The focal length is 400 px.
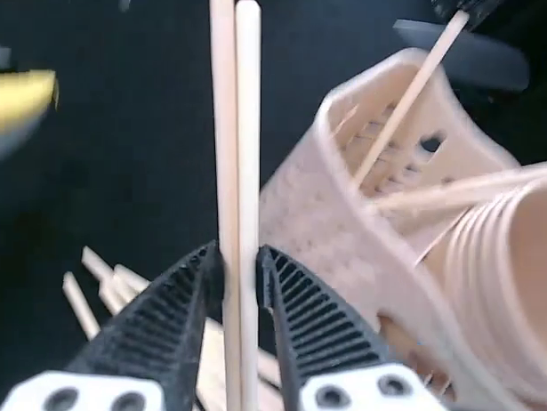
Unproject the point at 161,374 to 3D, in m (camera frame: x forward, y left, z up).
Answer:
(0.080, 0.022, -0.033)

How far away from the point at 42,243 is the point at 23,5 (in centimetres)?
18.1

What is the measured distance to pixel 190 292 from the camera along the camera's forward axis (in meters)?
0.107

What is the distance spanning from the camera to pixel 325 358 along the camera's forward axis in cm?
8.6

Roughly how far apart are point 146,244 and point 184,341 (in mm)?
188

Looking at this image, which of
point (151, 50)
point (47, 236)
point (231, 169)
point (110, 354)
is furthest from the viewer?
point (151, 50)

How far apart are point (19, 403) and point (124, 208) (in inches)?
8.34

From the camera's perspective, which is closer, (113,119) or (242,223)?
(242,223)

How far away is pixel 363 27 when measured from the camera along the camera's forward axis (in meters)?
0.389

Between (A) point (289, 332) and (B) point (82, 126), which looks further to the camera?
(B) point (82, 126)

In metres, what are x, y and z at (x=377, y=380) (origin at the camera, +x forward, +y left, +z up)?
(0.077, -0.020, -0.033)

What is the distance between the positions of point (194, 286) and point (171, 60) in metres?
0.254

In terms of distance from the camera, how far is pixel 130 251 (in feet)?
0.865

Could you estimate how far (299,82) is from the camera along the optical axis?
1.129 ft

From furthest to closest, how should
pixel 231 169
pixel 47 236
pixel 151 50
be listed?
pixel 151 50, pixel 47 236, pixel 231 169

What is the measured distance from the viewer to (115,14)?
1.028ft

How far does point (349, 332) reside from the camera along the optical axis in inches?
3.60

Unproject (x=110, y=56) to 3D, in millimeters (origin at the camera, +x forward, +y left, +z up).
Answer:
(301, 122, 112)

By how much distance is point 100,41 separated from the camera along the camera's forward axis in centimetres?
30.3

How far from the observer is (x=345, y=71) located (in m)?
0.362

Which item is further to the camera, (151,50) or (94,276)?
(151,50)

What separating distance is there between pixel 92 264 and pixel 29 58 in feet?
0.508
